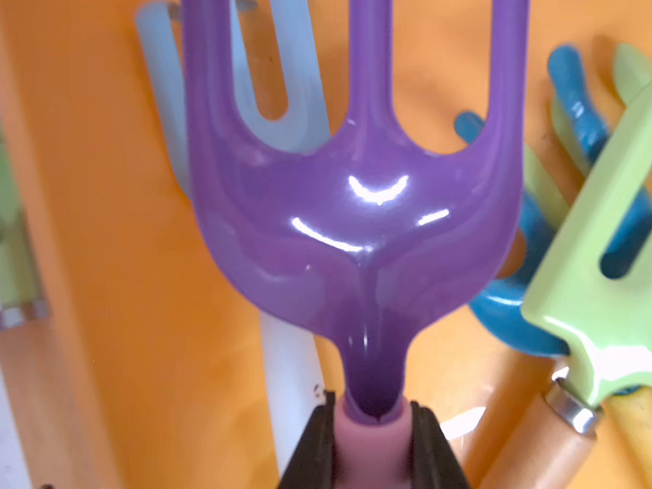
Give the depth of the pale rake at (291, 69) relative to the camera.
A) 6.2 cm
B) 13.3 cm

B)

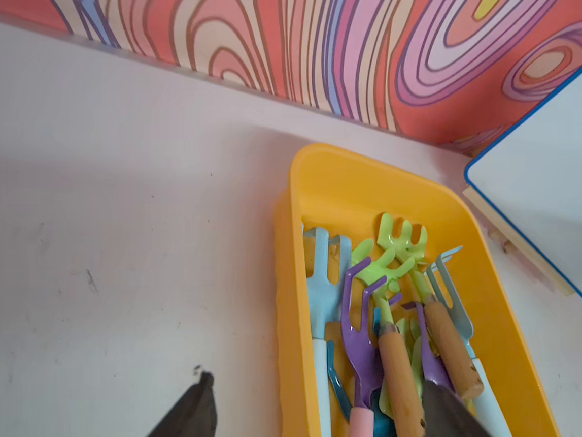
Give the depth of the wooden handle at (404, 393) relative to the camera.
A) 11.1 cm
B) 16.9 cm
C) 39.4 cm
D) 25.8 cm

D)

